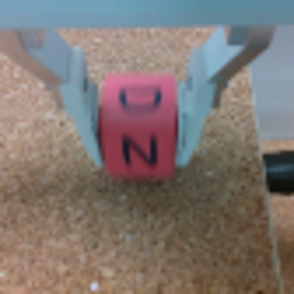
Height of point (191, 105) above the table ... 0.053 metres
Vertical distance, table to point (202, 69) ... 0.069 metres
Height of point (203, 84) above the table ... 0.065 metres
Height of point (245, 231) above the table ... 0.000 metres
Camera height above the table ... 0.159 metres
